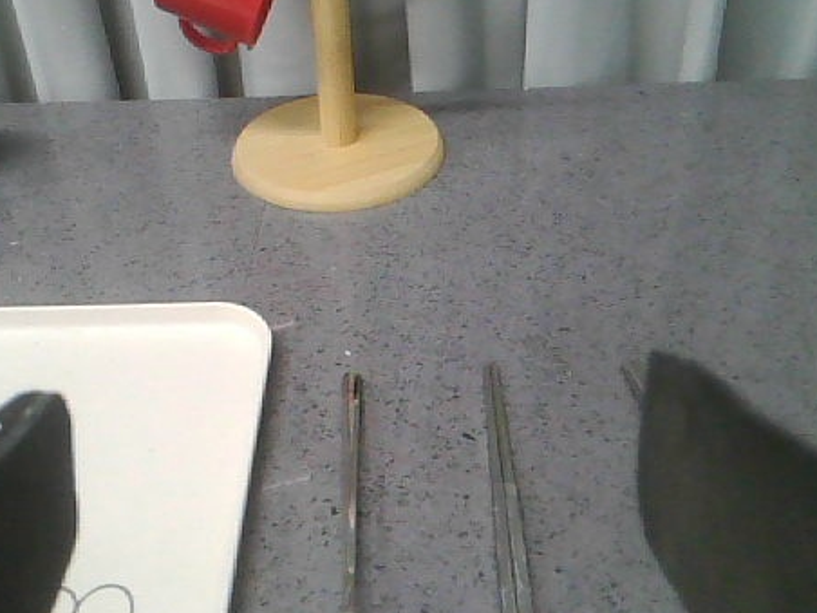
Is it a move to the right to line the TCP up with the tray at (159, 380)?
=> No.
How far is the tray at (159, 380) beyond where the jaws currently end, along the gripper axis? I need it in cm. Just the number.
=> 29.1
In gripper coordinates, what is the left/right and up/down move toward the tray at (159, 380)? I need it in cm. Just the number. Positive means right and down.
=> (-9.9, 17.0)
